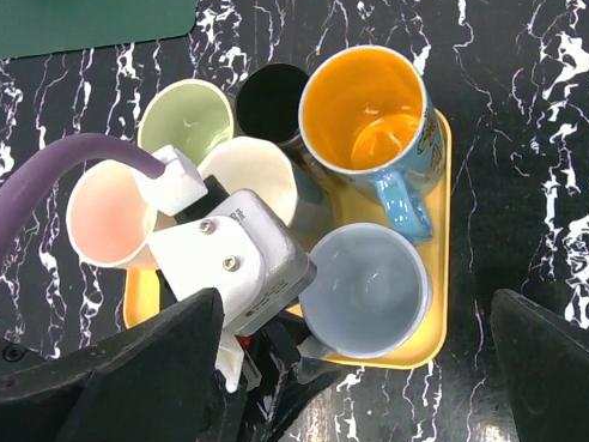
If you covered the half of the photo that doesn't show the part of the yellow tray located at (439, 248), which half would stay visible, left or right?
right
Should a rope on the yellow tray located at (439, 248) be pulled leftwards to centre it in the frame?
yes
